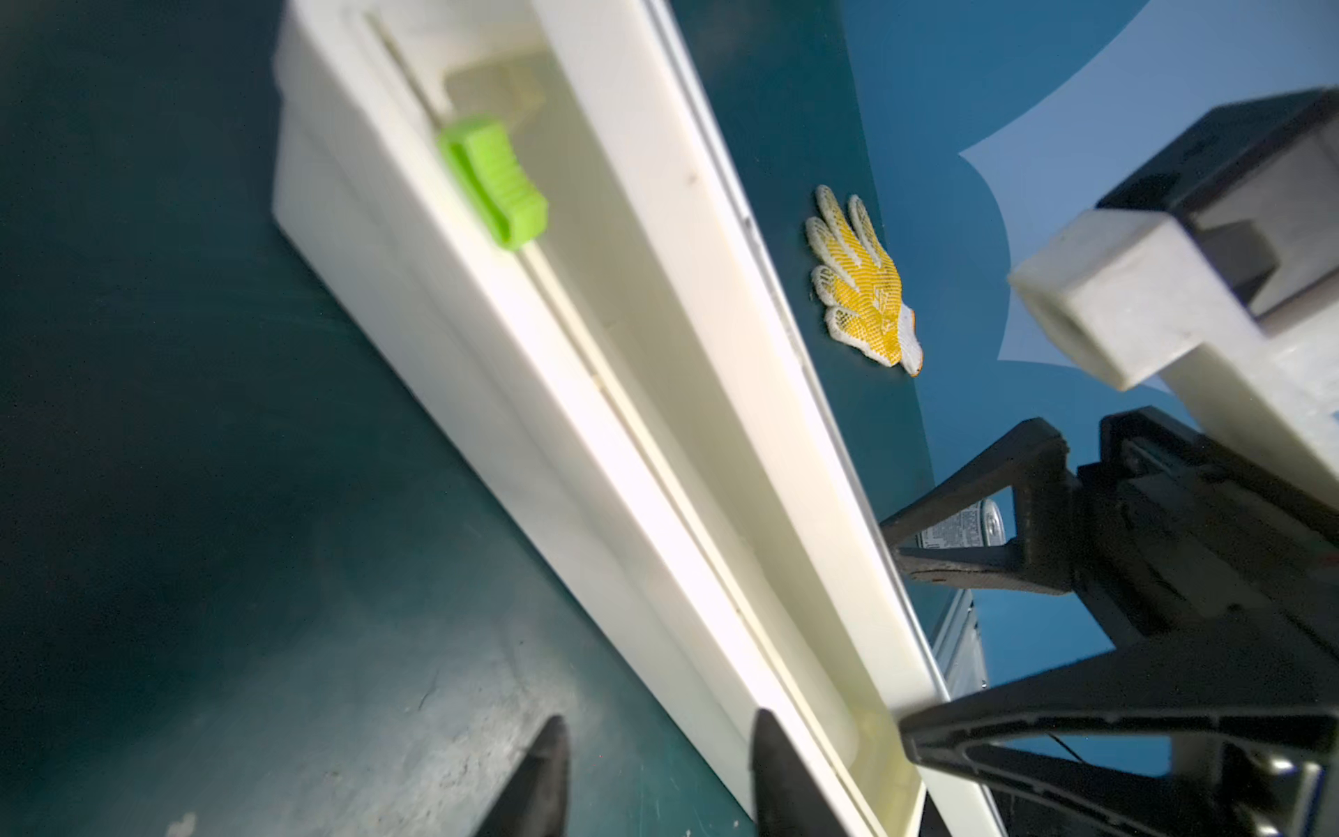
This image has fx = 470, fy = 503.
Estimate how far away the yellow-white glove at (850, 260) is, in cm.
40.3
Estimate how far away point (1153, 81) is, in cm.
40.9
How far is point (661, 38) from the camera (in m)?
0.067
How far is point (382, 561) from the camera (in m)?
0.146
